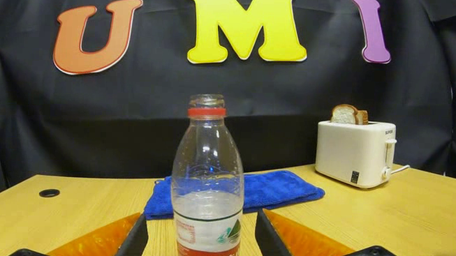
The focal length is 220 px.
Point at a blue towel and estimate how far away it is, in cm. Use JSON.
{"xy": [276, 189], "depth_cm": 37.8}
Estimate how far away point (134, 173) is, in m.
0.55
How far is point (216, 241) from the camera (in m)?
0.14
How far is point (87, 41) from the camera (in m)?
0.52
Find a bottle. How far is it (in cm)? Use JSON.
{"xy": [208, 174], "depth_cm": 14.2}
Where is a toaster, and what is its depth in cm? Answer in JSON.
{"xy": [354, 151], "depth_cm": 39.7}
